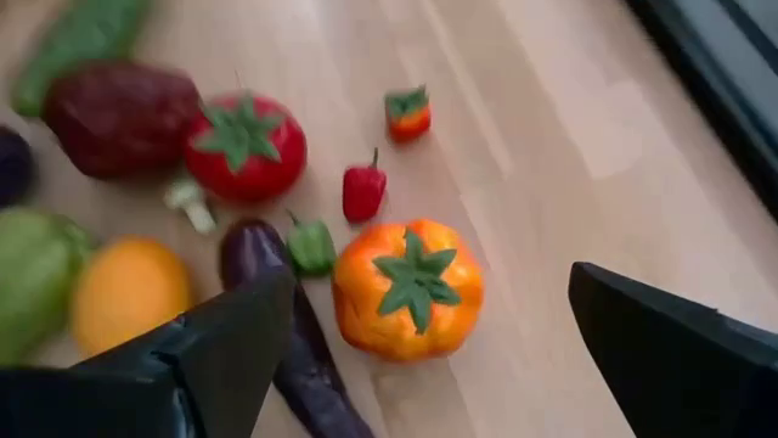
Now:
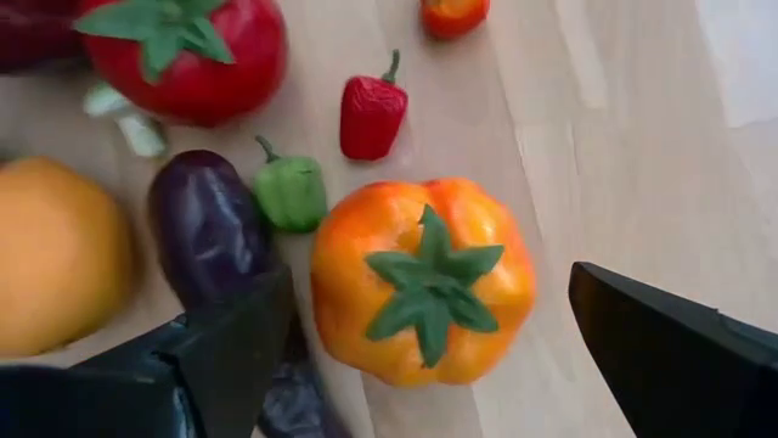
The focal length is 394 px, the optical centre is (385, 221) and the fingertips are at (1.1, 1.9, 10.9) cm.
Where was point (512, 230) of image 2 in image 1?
[462, 247]
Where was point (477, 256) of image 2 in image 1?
[441, 255]
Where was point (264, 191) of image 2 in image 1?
[294, 245]
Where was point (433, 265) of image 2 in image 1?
[415, 265]
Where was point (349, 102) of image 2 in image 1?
[348, 181]
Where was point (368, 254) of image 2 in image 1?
[374, 258]
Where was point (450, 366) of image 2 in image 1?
[434, 333]
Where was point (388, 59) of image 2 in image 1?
[370, 155]
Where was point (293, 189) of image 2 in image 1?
[314, 240]
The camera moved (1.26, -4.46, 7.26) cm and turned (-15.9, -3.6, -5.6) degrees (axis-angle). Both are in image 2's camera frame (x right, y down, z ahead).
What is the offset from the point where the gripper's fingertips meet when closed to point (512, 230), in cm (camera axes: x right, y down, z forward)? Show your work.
In image 1: (462, 247)
Lens distortion: small
Without the rotation = (462, 247) rotated by (15.9, 3.6, 5.6) degrees = (492, 145)
Shift in y = 145 − 230 = -85 px
Pixels from centre = 145 − 221 = -76 px
Depth = (focal length × move down − pixels from centre × move ahead) ÷ shift = (394 × (-4.46) − (-76) × 7.26) ÷ (-85) = (-1757.24 − (-551.76)) ÷ (-85) = -1205.48 ÷ (-85) = 14.2 cm
Right of the camera = (x − centre x) × depth ÷ focal length = (512 − 385) × 14.2 ÷ 394 = 4.6 cm
Down from the camera = (y − centre y) × depth ÷ focal length = (230 − 221) × 14.2 ÷ 394 = 0.3 cm
From the fingertips = (right, down, depth) − fingertips = (4.6, 0.3, 14.2) − (1.1, 1.9, 10.9) = (3.5, -1.6, 3.3) cm
Between the fingers? no
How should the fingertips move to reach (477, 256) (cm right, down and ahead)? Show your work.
In image 1: (441, 255)
Lens distortion: small
Without the rotation = (441, 255) rotated by (15.9, 3.6, 5.6) degrees = (469, 151)
Shift in y = 151 − 256 = -105 px
Pixels from centre = 151 − 221 = -70 px
Depth = (focal length × move down − pixels from centre × move ahead) ÷ shift = (394 × (-4.46) − (-70) × 7.26) ÷ (-105) = (-1757.24 − (-508.2)) ÷ (-105) = -1249.04 ÷ (-105) = 11.9 cm
Right of the camera = (x − centre x) × depth ÷ focal length = (477 − 385) × 11.9 ÷ 394 = 2.8 cm
Down from the camera = (y − centre y) × depth ÷ focal length = (256 − 221) × 11.9 ÷ 394 = 1.1 cm
From the fingertips = (right, down, depth) − fingertips = (2.8, 1.1, 11.9) − (1.1, 1.9, 10.9) = (1.7, -0.8, 1.0) cm
Between the fingers? maybe
